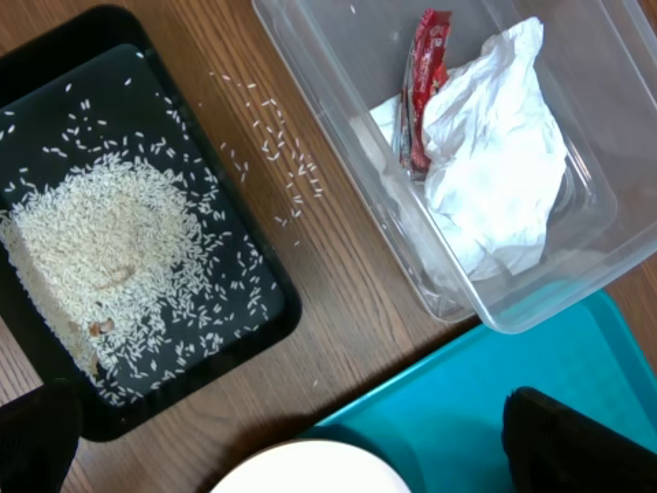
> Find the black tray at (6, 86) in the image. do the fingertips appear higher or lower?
lower
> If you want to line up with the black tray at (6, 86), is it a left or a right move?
left
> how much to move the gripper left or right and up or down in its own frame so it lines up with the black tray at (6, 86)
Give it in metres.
0.217 m left and 0.036 m up
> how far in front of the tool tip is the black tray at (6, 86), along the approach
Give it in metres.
0.278 m
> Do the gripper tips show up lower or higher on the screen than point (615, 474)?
higher
